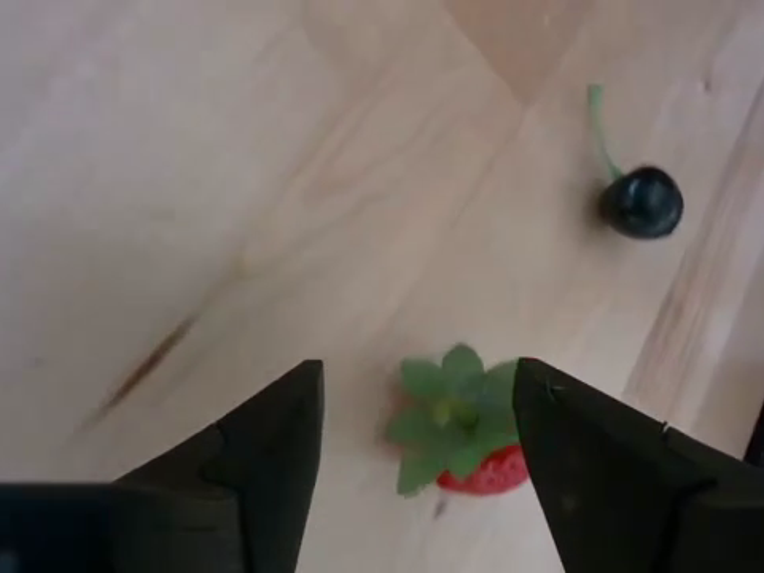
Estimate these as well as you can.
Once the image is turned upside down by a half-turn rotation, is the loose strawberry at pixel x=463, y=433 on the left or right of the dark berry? right
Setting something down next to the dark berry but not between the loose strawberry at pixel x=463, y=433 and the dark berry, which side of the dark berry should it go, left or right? right
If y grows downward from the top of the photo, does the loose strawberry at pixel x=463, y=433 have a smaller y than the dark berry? no
